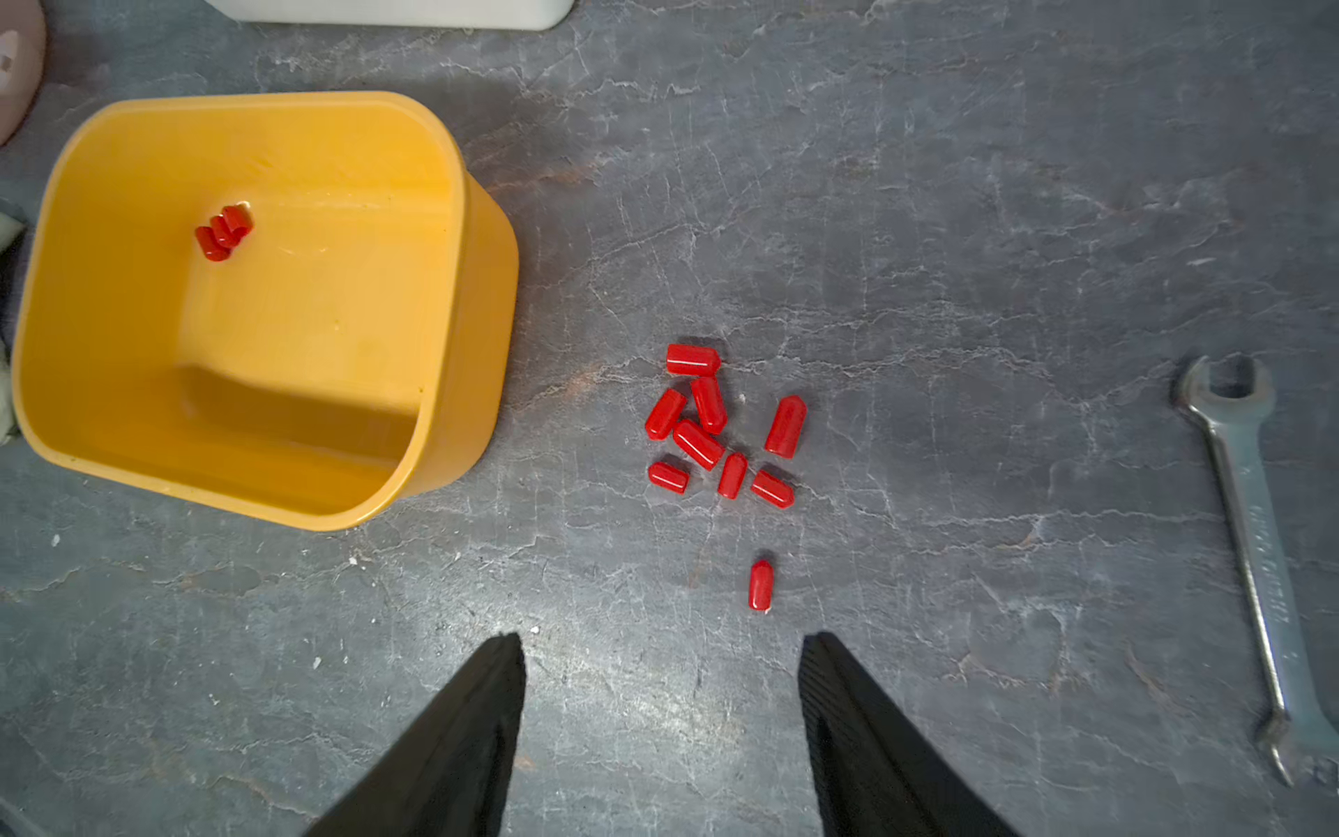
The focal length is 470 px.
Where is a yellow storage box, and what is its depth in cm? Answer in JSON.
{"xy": [281, 385], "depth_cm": 26.8}
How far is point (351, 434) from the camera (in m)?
0.254
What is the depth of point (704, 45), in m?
0.228
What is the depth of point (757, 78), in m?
0.221
